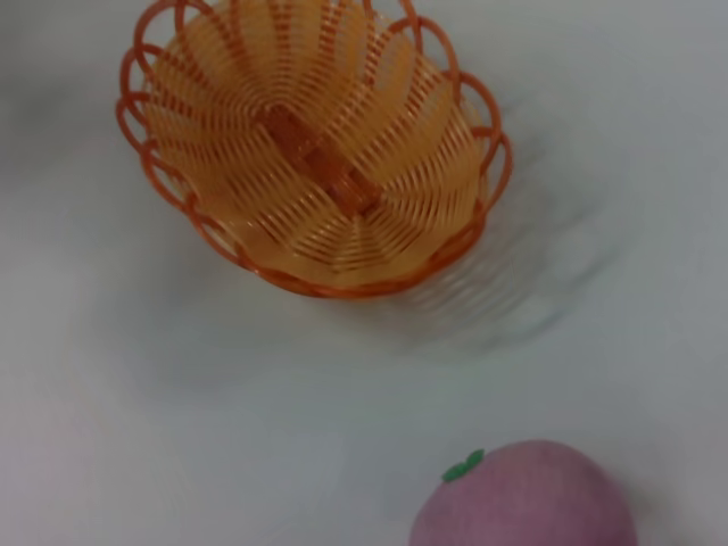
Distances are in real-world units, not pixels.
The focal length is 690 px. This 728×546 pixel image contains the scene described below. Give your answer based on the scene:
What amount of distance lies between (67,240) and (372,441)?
0.551ft

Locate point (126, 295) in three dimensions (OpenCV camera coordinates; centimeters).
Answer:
(-10.4, 0.9, 29.3)

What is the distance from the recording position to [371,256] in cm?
27.7

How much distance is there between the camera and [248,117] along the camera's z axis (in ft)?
1.03

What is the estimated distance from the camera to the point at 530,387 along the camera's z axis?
0.822ft

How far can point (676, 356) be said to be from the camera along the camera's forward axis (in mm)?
248

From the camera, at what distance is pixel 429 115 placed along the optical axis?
295mm

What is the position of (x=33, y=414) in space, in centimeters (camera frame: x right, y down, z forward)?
(-13.3, 5.5, 27.4)

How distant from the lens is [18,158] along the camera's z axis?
33.9cm

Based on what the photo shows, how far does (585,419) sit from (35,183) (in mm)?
267

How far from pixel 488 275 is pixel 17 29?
11.80 inches

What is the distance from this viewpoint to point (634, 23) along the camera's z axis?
0.32 m

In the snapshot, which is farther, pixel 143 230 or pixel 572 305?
pixel 143 230

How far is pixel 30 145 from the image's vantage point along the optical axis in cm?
34.2

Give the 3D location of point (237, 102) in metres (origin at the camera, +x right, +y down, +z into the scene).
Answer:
(-0.062, -0.079, 0.317)

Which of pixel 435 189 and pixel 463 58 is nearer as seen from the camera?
pixel 435 189

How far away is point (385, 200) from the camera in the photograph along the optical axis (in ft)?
0.95

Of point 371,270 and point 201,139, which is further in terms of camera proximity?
point 201,139

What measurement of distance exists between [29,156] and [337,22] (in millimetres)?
164

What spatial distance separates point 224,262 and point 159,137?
0.210ft

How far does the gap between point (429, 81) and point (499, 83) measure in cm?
4.0
